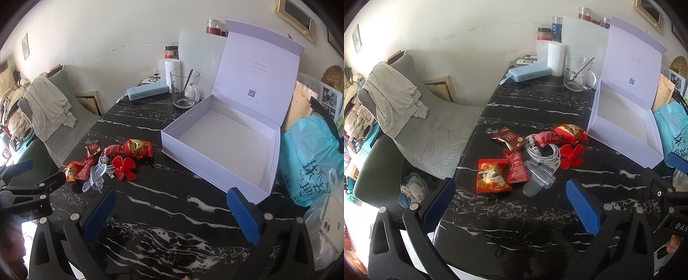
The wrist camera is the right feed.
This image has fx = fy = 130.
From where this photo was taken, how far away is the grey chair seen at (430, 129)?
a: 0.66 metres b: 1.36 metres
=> a
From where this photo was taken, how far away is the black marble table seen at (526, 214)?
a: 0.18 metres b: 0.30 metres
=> a
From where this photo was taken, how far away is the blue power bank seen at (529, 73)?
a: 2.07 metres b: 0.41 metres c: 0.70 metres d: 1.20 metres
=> b
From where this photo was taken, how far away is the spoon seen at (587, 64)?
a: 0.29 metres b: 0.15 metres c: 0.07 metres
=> a
